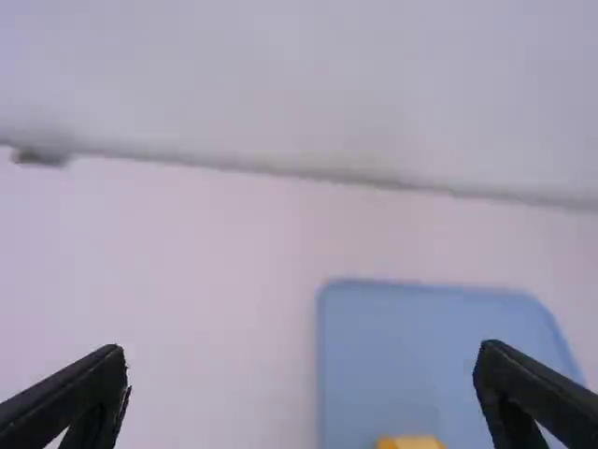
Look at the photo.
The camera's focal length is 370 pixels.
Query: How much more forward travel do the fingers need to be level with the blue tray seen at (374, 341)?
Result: Approximately 20.9 cm.
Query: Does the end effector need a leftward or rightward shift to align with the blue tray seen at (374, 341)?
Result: Hmm, right.
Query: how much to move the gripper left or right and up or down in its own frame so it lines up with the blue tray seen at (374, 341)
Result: The gripper should go 7.2 cm to the right and 18.8 cm down.
